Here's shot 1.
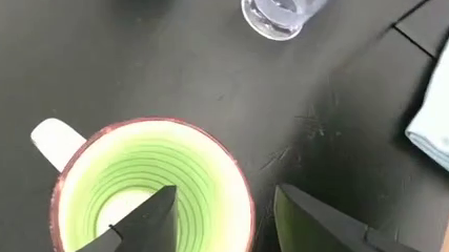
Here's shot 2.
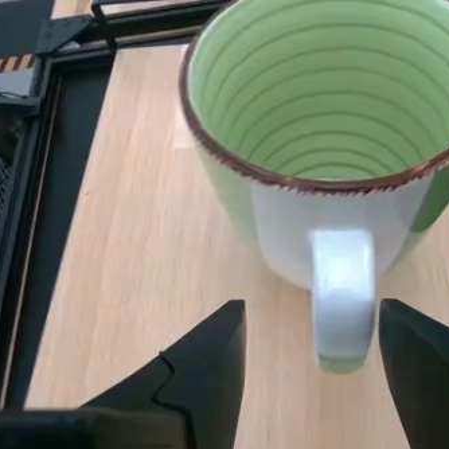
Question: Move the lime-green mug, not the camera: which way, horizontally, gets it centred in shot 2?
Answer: left

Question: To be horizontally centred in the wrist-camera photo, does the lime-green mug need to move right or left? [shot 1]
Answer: right

